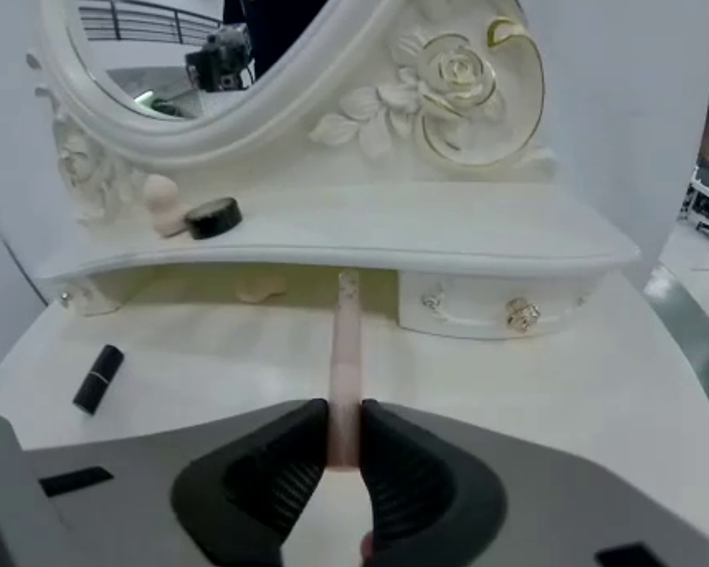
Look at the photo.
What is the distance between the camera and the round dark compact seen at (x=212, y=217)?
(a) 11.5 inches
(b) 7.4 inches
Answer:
b
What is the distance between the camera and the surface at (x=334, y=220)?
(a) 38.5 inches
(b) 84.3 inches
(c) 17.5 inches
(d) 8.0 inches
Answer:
d
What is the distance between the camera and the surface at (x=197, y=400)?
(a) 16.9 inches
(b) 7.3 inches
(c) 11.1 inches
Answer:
b
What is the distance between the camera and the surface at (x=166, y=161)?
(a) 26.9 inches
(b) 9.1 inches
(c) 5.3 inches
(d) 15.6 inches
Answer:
b
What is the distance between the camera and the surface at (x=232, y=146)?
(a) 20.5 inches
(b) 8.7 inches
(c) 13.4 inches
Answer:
b
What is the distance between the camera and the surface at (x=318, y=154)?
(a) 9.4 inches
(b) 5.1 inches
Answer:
a
